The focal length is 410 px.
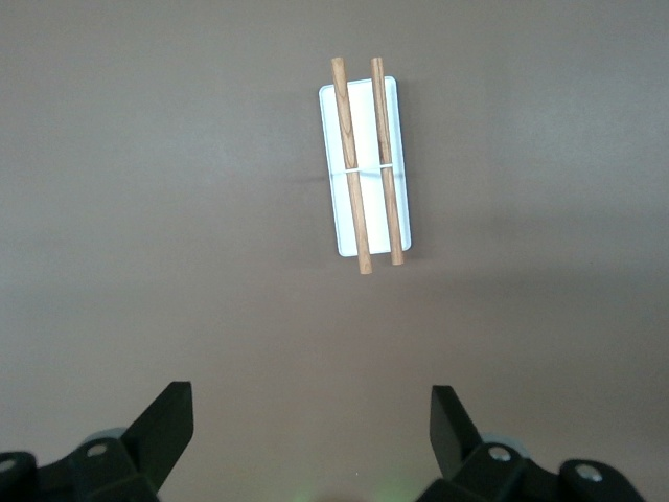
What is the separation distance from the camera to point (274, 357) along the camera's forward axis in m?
0.647

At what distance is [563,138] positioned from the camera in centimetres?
55.4

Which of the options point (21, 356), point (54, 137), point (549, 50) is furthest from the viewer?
point (21, 356)

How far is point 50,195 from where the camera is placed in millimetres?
624

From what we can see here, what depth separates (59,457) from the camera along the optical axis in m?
0.711

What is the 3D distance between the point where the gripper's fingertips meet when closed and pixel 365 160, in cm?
45.1

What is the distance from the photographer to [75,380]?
2.234 feet

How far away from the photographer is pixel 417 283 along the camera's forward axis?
0.608 meters

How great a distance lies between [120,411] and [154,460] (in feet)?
2.222

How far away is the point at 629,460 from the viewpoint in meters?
0.634

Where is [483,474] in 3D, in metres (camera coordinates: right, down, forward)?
(0.036, 0.054, 0.100)

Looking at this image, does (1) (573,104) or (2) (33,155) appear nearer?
(1) (573,104)

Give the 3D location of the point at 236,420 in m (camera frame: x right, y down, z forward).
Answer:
(-0.169, 0.276, 0.673)

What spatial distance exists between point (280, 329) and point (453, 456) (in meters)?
0.534

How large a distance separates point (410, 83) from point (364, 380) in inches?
17.63

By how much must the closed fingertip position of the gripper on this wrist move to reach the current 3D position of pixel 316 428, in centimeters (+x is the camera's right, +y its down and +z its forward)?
(-2.5, 22.2, 50.1)

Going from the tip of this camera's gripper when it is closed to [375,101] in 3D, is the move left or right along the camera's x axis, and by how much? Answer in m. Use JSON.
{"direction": "right", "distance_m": 0.054}

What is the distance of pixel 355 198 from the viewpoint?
0.462 meters

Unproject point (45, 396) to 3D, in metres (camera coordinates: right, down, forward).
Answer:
(-0.503, 0.243, 0.691)

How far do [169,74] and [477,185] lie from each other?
1.537 ft

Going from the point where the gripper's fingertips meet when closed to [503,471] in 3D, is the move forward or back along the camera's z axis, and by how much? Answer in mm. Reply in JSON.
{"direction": "back", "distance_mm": 65}

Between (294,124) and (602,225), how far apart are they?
46.2 centimetres

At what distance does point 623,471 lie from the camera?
0.637 meters

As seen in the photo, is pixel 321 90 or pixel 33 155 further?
pixel 33 155

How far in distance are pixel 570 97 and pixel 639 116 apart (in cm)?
9.5

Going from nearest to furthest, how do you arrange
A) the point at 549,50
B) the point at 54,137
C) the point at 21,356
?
the point at 549,50
the point at 54,137
the point at 21,356

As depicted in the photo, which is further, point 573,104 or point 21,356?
point 21,356
